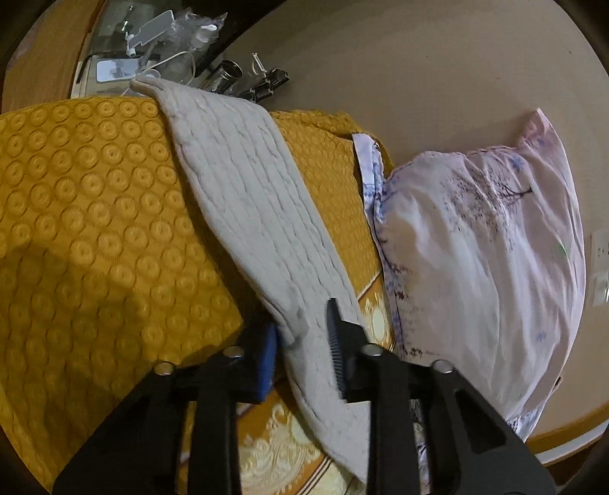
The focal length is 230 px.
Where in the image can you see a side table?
(109, 46)

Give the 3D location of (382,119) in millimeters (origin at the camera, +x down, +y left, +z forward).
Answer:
(-225, -139, 355)

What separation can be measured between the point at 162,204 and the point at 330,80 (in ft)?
1.472

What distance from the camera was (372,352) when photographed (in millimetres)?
75

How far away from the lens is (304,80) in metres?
0.410

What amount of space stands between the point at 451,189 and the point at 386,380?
254mm

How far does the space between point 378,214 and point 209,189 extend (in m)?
0.221

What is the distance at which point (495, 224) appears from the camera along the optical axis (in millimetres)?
202

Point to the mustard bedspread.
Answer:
(88, 228)

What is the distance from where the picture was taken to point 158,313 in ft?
0.253

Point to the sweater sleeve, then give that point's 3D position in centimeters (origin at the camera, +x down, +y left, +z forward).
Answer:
(251, 213), at (-1.8, 2.7, 11.9)

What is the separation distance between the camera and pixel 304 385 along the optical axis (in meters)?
0.120

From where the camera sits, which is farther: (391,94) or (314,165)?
(391,94)

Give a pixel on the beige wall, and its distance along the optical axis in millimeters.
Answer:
[400,68], 307 millimeters

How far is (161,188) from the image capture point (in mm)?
87

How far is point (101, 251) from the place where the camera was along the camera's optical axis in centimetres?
6.2

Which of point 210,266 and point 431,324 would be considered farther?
point 431,324

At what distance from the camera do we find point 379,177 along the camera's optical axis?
28.6cm

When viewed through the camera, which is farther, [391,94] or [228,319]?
[391,94]

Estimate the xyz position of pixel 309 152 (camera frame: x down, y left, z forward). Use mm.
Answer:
(-85, -5, 199)

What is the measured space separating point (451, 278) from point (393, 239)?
0.085m
